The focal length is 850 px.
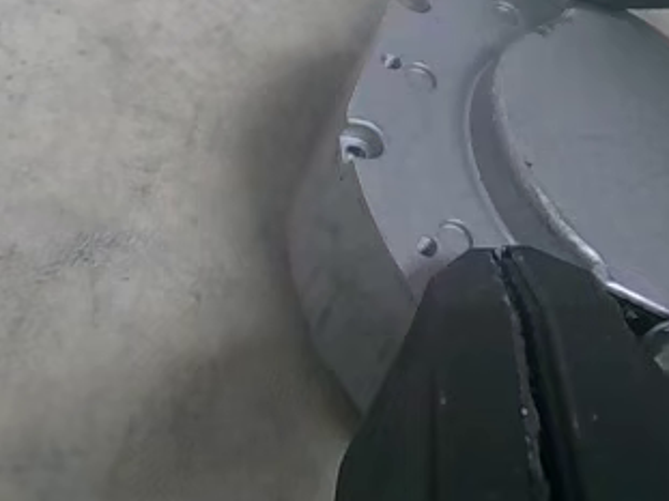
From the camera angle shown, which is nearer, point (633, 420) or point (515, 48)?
point (633, 420)

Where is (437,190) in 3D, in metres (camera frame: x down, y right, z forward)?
(-0.008, 0.014, 0.111)

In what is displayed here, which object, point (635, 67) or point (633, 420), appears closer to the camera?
point (633, 420)

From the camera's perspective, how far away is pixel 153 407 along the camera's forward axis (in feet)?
0.368

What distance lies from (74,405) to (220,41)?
7.2cm

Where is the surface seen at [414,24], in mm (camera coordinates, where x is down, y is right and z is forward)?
(-34, 12, 126)

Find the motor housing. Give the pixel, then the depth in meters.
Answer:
(364,274), 0.108 meters

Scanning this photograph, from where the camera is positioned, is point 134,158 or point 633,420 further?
point 134,158

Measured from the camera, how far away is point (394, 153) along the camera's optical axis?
0.366 feet

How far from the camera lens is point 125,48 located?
0.142 meters

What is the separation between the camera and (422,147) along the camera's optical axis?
114mm

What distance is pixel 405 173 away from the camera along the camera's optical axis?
0.111 m

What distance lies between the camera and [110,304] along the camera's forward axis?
0.117m

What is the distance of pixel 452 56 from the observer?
12.6 centimetres

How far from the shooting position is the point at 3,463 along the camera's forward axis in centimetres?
10.3

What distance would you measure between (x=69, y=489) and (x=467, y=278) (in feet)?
0.178

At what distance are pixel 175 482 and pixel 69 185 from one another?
4.5 cm

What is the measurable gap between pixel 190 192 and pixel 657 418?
84 mm
